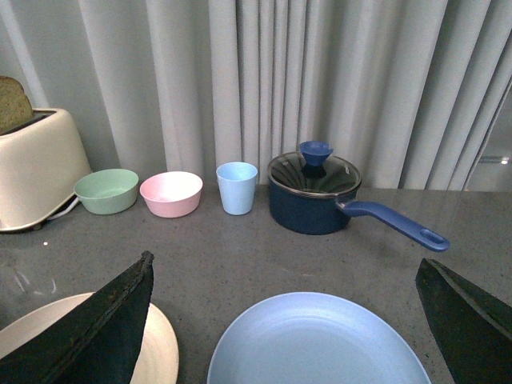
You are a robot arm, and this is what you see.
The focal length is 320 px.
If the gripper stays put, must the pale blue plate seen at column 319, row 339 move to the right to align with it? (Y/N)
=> N
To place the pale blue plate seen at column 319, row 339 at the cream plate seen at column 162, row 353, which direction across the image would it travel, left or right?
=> left
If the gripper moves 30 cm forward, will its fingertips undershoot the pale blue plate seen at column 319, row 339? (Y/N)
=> N
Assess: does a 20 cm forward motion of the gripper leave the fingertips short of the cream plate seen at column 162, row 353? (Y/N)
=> N
